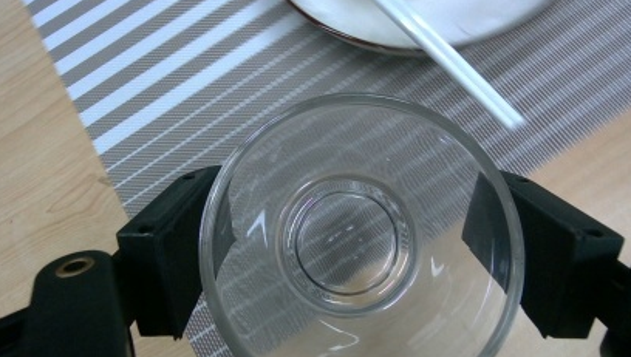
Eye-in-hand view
Need depth of point (x=296, y=85) from the camera.
=> 20.5 centimeters.
Find the depth of point (x=608, y=300).
=> 6.5 centimeters.
Find the chopstick. Give the pixel, then the depth in centimeters.
=> (x=447, y=56), 15.7 centimeters
